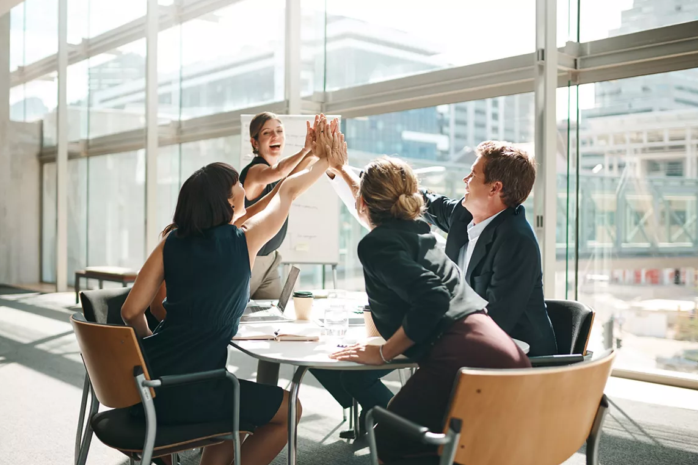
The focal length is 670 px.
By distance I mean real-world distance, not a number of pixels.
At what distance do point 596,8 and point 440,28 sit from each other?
138 cm

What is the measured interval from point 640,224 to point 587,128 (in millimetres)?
792

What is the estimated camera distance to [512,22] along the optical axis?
5202 millimetres

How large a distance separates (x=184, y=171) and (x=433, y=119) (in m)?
3.44

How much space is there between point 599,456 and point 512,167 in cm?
161

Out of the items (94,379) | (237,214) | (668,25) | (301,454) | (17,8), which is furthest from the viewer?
(17,8)

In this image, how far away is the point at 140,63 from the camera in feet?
27.3

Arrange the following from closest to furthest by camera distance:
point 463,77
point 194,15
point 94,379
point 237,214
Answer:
point 94,379
point 237,214
point 463,77
point 194,15

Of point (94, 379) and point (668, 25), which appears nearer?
point (94, 379)

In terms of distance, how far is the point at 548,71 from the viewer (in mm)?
4694

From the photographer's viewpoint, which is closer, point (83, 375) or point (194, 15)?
point (83, 375)

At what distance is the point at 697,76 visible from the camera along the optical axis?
442cm

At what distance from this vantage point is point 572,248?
4.97 m

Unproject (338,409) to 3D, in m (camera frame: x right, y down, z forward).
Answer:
(-0.07, 1.07, 4.01)

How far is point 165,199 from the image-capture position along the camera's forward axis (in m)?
8.01

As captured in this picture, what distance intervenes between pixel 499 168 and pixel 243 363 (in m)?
3.37

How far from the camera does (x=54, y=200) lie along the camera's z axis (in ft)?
33.0

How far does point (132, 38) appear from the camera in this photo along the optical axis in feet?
27.9

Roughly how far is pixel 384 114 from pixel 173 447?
4.57 m

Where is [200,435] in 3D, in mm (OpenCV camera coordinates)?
(-477, 653, 2125)

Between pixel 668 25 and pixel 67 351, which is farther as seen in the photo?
pixel 67 351

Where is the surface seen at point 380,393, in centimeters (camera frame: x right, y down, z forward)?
(14, 69, 285)

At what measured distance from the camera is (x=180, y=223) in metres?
2.25
